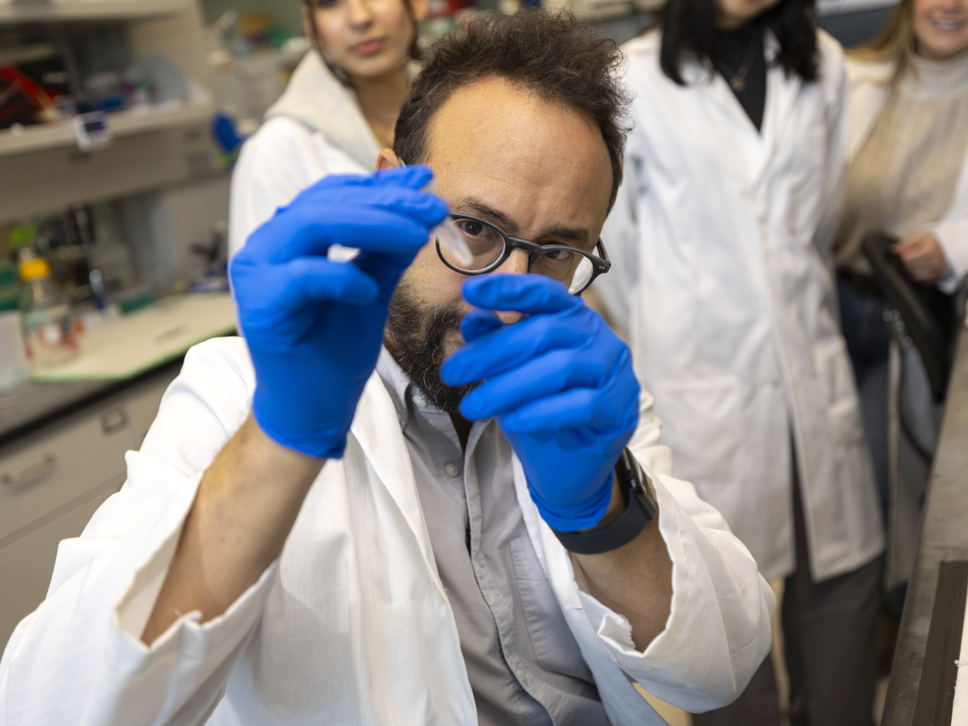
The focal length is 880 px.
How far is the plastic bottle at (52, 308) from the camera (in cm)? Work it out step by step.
Endpoints: (27, 247), (52, 366)
Real span ≈ 33.1 cm
Span in the image = √((52 - 27)² + (366 - 247)²) = 122 px
Depth = focal length × real span / span in the image = 880 × 33.1 / 122 = 238.8 cm
